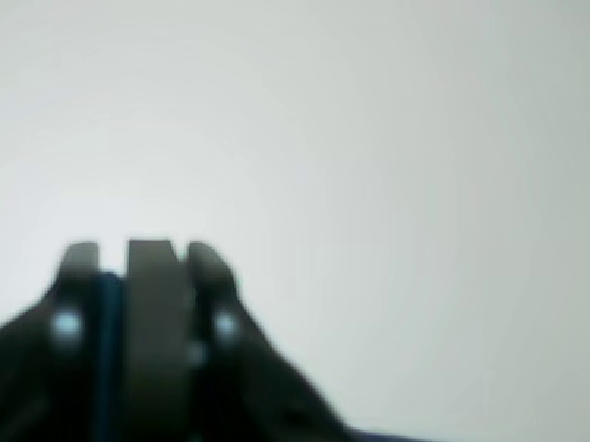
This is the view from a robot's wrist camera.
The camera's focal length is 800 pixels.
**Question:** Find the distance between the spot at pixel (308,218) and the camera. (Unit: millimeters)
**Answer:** It's roughly 220 mm from the lens.

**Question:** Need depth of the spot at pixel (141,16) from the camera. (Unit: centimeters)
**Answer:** Roughly 24.8 cm.

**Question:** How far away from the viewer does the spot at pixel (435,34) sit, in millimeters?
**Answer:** The camera is 264 mm from the spot at pixel (435,34).

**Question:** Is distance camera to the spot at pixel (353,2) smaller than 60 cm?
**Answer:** Yes

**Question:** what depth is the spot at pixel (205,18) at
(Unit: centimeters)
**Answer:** 25.2 cm.

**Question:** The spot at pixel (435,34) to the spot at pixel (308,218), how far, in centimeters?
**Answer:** About 7.9 cm.

